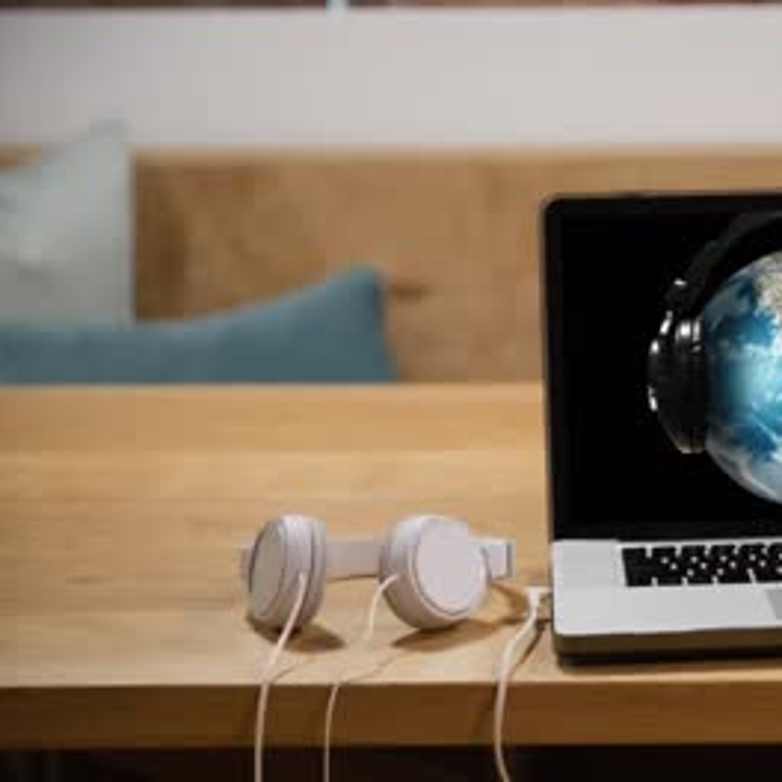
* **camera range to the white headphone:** 1.79 m
